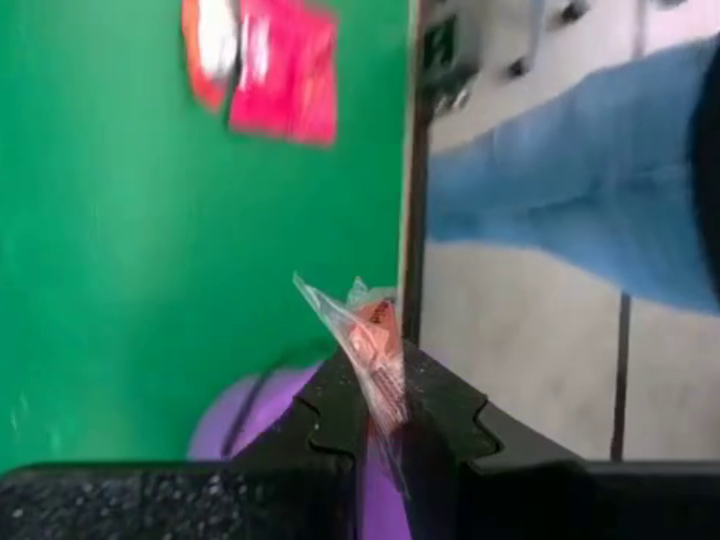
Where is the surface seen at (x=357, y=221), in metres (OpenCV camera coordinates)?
(-0.003, -0.037, 0.374)

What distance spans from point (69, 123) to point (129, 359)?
143mm

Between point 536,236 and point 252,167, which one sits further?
point 536,236

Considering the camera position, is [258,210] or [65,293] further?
[258,210]

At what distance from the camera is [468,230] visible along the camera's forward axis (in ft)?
3.607

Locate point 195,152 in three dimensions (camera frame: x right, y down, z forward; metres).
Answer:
(-0.107, -0.076, 0.309)

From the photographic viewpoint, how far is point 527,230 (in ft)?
3.101

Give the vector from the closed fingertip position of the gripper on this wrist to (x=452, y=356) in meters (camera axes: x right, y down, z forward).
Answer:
(0.272, 0.241, 1.374)

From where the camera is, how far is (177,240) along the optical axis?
303 mm

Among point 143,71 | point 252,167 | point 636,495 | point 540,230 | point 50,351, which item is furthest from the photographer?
point 540,230

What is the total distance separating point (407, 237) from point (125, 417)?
0.796 ft

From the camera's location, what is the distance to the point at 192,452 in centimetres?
28.6

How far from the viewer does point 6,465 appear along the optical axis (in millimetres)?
253

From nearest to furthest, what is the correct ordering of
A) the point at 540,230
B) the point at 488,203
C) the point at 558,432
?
1. the point at 540,230
2. the point at 488,203
3. the point at 558,432

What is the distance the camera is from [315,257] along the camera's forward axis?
13.97 inches

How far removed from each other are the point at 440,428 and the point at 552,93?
1.924 meters

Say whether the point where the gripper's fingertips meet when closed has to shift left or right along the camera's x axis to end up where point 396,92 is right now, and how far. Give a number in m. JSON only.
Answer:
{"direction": "right", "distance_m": 0.025}

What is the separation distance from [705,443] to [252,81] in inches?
108.74

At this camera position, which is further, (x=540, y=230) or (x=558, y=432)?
(x=558, y=432)

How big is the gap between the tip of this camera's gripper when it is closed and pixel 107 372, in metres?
0.234

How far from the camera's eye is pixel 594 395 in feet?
6.118

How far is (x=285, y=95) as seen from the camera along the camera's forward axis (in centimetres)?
33.4

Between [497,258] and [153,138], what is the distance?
55.17 inches

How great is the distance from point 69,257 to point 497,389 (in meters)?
1.503

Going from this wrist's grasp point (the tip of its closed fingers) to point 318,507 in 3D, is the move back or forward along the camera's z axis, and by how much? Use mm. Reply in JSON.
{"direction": "back", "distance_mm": 74}

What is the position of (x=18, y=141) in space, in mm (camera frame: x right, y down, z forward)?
(-190, -71, 258)

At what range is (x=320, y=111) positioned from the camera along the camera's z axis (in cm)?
34.8
